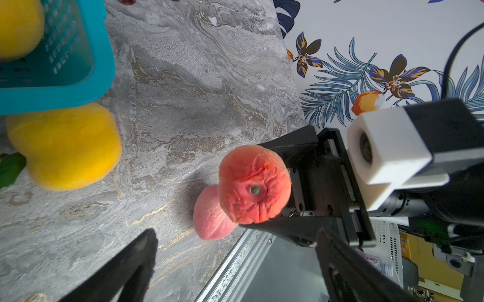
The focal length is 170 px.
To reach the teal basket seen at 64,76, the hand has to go left.
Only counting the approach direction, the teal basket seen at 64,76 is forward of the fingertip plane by 10.7 cm.
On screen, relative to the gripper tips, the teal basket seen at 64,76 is higher.
